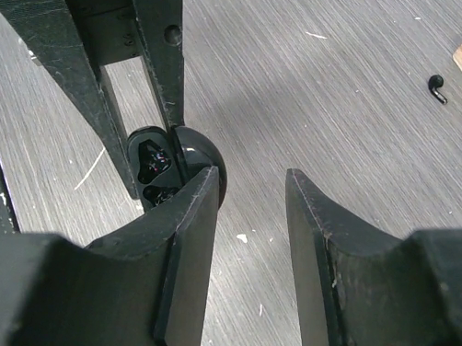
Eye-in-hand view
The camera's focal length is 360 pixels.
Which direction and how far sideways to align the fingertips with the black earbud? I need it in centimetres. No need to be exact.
19 cm right or so.
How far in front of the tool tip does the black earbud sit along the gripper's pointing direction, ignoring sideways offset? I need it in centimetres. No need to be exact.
The black earbud: 20 cm.
